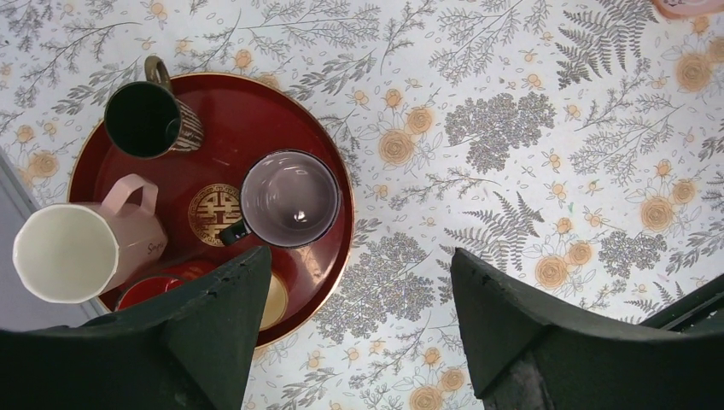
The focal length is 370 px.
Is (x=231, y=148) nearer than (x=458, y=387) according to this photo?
Yes

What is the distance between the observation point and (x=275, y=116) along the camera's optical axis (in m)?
0.41

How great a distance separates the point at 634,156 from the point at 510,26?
21.5 centimetres

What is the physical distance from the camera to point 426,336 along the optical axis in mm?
434

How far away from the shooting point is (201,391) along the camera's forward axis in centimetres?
8.7

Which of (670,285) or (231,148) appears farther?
(670,285)

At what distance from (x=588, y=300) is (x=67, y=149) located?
0.63 m

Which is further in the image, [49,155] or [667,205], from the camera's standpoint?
[667,205]

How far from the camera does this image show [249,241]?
1.369ft

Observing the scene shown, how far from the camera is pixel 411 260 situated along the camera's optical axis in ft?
1.41

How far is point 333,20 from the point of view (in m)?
0.41

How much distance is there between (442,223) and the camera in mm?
428

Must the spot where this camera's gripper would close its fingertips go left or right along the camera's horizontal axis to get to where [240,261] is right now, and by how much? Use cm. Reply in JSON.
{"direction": "left", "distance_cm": 3.9}

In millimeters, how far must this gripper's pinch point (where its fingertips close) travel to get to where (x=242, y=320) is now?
52

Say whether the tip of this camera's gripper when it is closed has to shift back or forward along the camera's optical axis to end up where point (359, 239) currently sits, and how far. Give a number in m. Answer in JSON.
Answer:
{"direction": "forward", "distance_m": 0.275}

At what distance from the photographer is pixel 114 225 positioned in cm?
30.2

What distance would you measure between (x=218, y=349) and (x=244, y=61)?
1.254 ft

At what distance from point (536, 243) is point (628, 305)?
0.465ft

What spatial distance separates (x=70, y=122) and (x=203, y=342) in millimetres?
444

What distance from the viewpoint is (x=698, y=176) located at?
439mm

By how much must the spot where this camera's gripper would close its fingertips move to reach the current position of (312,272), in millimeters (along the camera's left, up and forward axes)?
(57, -53, 268)

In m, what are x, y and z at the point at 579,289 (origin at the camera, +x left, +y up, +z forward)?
(-0.260, -0.097, 0.440)

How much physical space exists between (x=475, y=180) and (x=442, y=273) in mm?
115

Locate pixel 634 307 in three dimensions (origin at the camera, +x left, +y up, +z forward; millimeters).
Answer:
(-331, -120, 444)

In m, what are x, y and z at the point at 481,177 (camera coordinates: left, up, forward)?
(-0.136, 0.037, 0.427)
